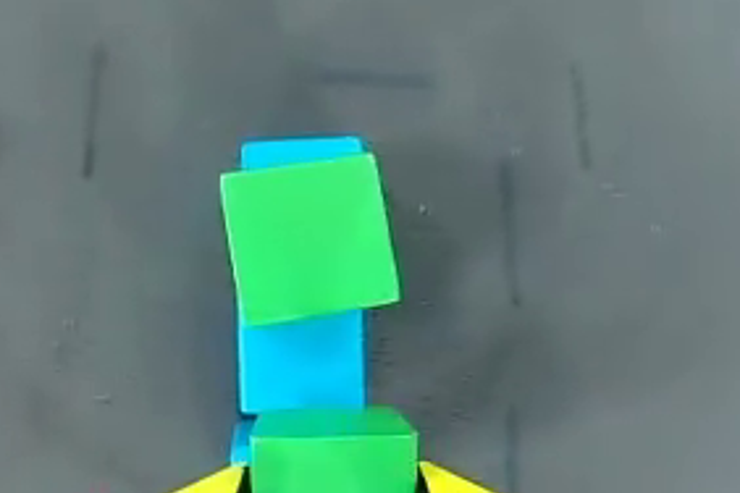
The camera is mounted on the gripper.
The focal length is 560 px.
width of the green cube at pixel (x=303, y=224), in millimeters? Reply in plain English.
The green cube at pixel (x=303, y=224) has a width of 29 mm.

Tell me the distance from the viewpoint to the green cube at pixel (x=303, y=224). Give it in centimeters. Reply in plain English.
The distance between the lens and the green cube at pixel (x=303, y=224) is 10.2 cm.

